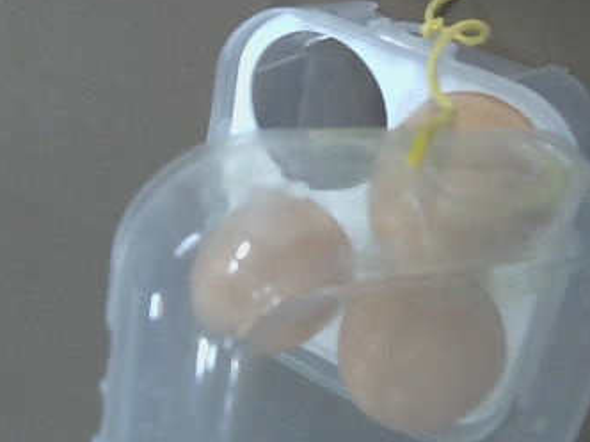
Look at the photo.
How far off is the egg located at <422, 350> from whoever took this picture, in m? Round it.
Its depth is about 0.20 metres.

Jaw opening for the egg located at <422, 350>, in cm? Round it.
I'd put it at 4 centimetres.

